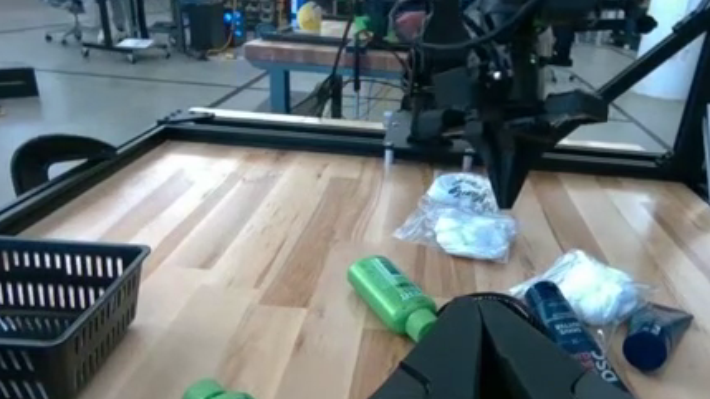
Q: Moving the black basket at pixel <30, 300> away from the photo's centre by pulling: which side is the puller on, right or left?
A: left
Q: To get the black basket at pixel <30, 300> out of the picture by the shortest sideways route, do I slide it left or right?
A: left
